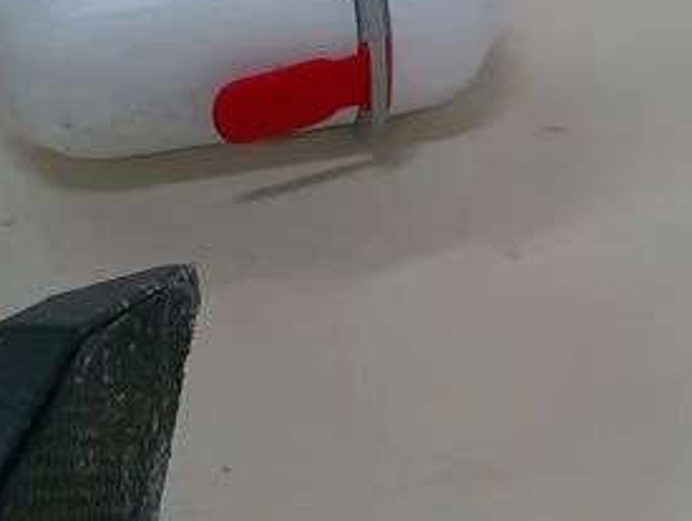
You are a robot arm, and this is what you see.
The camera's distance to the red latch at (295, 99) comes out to one hundred ninety-eight millimetres.
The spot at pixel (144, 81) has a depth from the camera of one hundred eighty-nine millimetres.
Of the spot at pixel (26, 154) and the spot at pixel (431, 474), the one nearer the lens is the spot at pixel (431, 474).
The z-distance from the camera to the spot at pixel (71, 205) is two hundred seven millimetres.
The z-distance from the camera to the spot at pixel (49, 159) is two hundred sixteen millimetres.
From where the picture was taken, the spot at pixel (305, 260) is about one hundred ninety-four millimetres away.
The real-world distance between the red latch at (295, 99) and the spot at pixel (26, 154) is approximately sixty-two millimetres.
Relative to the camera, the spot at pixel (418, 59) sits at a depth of two hundred one millimetres.
